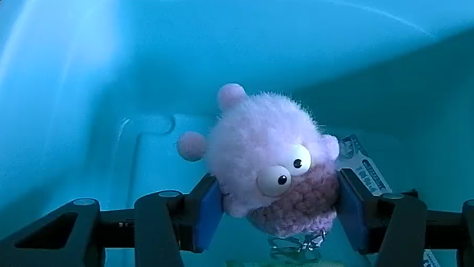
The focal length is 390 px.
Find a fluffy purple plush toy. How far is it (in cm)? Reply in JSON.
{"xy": [271, 161], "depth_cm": 13.4}
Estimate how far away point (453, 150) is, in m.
0.242
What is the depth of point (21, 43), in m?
0.102
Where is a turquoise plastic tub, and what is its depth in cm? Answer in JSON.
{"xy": [135, 8], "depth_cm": 17.6}
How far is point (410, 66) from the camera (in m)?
0.224
